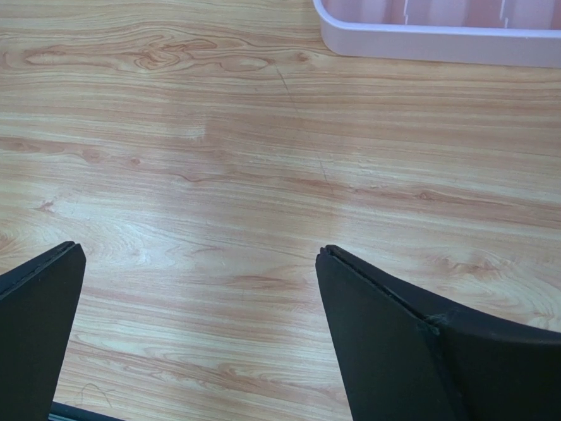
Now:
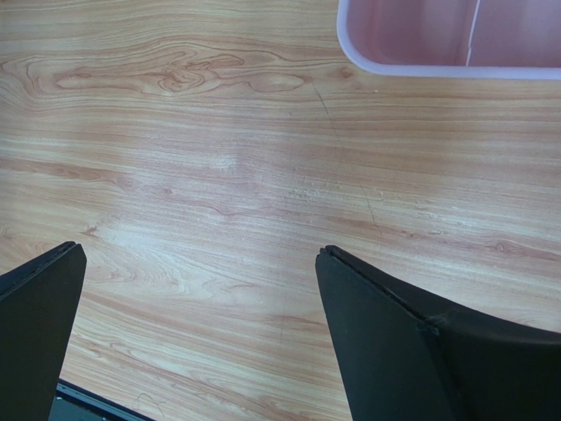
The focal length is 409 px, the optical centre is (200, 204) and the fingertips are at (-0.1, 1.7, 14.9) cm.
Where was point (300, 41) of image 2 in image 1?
[265, 31]
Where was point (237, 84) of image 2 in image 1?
[209, 64]
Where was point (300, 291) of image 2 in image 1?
[261, 249]
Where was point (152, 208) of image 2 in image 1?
[118, 179]
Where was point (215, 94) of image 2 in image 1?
[188, 72]
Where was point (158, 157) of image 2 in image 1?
[128, 129]
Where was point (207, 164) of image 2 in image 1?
[177, 134]
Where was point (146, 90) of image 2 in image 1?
[122, 68]
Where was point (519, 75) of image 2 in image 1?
[444, 30]
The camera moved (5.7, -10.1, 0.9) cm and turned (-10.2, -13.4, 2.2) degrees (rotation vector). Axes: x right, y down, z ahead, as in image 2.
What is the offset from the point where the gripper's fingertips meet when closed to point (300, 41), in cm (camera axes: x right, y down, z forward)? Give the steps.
Match in image 1: (265, 31)
Lens distortion: small
Without the rotation = (265, 31) rotated by (10.2, 13.4, -2.2) degrees = (372, -85)
Disparity in y = -85 - 41 = -126 px
Pixels from centre = -85 - 204 = -289 px
Depth = (focal length × move down - pixels from centre × move ahead) / disparity = (409 × (-10.1) - (-289) × 0.9) / (-126) = (-4130.9 - (-260.1)) / (-126) = -3870.8 / (-126) = 30.7 cm
Right of the camera = (x - centre x) × depth / focal length = (300 - 200) × 30.7 / 409 = 7.5 cm
Down from the camera = (y - centre y) × depth / focal length = (41 - 204) × 30.7 / 409 = -12.2 cm
From the fingertips = (right, down, depth) - fingertips = (7.5, -12.2, 30.7) - (-0.1, 1.7, 14.9) = (7.6, -13.9, 15.8) cm
Is that point where the fingertips would close? no
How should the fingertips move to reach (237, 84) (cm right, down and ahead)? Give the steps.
Match in image 1: (209, 64)
Lens distortion: small
Without the rotation = (209, 64) rotated by (10.2, 13.4, -2.2) degrees = (305, -33)
Disparity in y = -33 - 84 = -117 px
Pixels from centre = -33 - 204 = -237 px
Depth = (focal length × move down - pixels from centre × move ahead) / disparity = (409 × (-10.1) - (-237) × 0.9) / (-117) = (-4130.9 - (-213.3)) / (-117) = -3917.6 / (-117) = 33.5 cm
Right of the camera = (x - centre x) × depth / focal length = (237 - 200) × 33.5 / 409 = 3.0 cm
Down from the camera = (y - centre y) × depth / focal length = (84 - 204) × 33.5 / 409 = -9.8 cm
From the fingertips = (right, down, depth) - fingertips = (3.0, -9.8, 33.5) - (-0.1, 1.7, 14.9) = (3.1, -11.5, 18.6) cm
Is that point where the fingertips would close? no
